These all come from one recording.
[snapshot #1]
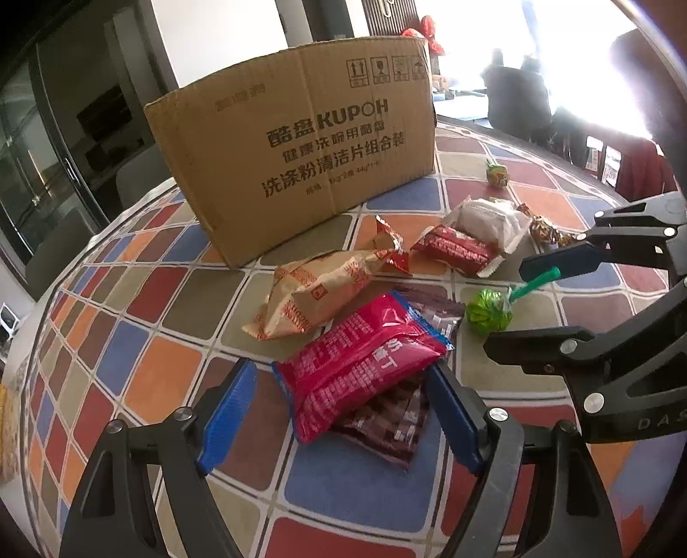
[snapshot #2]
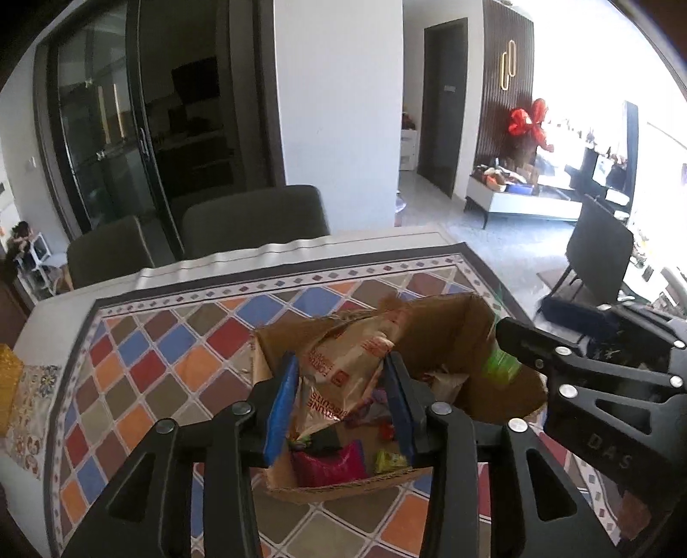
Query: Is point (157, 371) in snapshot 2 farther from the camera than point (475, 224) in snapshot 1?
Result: Yes
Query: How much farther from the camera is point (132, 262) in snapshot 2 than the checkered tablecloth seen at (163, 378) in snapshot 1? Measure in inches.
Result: 17.8in
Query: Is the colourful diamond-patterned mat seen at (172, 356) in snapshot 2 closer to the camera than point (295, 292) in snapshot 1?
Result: No
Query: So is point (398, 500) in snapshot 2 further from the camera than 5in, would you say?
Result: Yes
